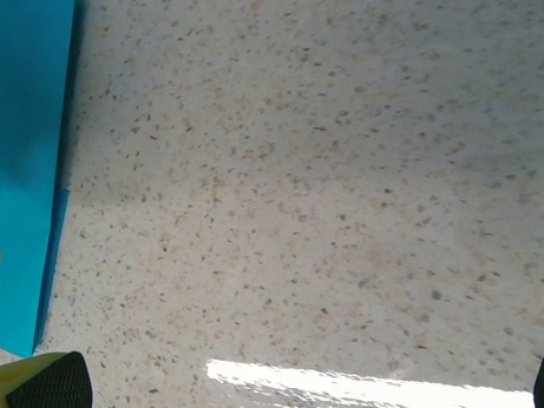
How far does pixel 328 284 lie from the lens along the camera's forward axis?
0.631ft

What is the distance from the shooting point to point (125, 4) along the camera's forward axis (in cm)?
23.4

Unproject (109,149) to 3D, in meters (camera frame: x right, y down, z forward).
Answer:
(-0.083, -0.028, 0.242)

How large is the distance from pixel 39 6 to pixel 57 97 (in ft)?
0.171

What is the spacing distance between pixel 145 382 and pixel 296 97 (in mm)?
160

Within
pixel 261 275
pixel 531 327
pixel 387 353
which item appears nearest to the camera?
pixel 531 327

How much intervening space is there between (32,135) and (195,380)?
0.529 ft

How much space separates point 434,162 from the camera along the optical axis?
0.172m

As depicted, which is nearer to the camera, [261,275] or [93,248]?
[261,275]

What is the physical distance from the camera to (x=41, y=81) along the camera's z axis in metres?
0.259

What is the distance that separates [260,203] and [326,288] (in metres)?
0.047

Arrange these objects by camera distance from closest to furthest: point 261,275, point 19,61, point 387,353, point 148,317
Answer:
point 387,353 → point 261,275 → point 148,317 → point 19,61

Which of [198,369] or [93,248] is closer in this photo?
[198,369]

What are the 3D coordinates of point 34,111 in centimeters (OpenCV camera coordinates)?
(-13.1, -5.1, 26.3)

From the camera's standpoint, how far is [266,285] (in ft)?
0.673

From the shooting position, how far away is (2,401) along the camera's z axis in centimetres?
7.3

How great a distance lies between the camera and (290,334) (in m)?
0.201

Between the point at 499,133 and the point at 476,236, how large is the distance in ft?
0.126

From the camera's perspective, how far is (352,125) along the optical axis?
18.6 cm

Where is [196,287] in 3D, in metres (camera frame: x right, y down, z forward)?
(-0.035, 0.039, 0.221)

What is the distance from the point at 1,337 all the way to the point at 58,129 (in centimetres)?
12.2

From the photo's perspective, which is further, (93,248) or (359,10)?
(93,248)

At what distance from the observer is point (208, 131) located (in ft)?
0.706
